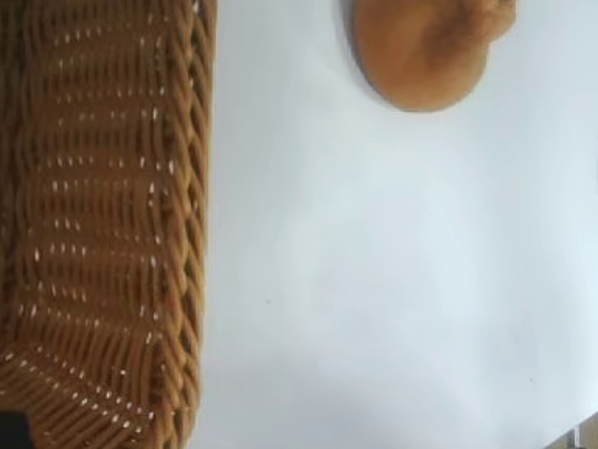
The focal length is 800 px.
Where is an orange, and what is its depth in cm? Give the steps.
Location: (427, 24)
Edges: (344, 28), (511, 28)
Apparent span = 511 − 344 = 167 px
True span ≈ 8.7 cm
Depth = focal length × true span / apparent span = 800 × 8.7 / 167 = 41.7 cm
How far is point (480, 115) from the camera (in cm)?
50.0
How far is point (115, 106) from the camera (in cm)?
26.9
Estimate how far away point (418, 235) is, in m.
0.475
